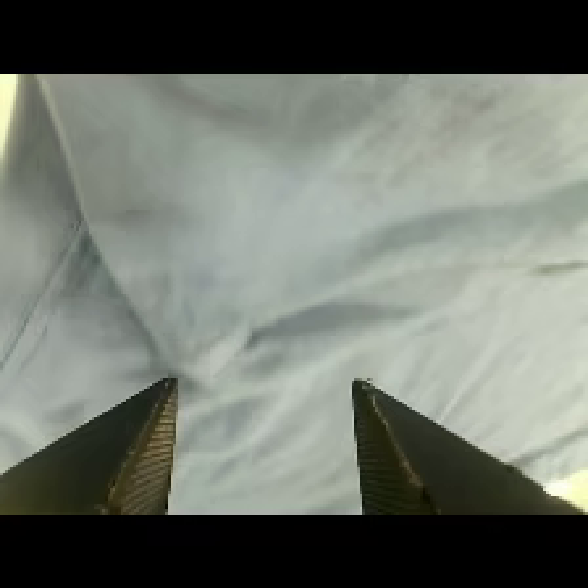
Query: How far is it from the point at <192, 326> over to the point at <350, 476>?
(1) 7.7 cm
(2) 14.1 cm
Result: 2
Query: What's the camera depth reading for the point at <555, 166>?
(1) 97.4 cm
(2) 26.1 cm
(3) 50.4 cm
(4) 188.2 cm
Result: 2
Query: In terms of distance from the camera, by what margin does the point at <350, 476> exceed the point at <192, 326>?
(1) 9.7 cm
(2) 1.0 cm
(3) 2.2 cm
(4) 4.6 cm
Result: 1
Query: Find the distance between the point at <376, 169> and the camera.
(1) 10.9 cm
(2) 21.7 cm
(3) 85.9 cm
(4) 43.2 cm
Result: 2
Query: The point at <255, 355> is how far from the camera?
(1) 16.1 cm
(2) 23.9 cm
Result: 2
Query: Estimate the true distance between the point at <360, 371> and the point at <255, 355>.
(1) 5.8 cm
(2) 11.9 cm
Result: 1
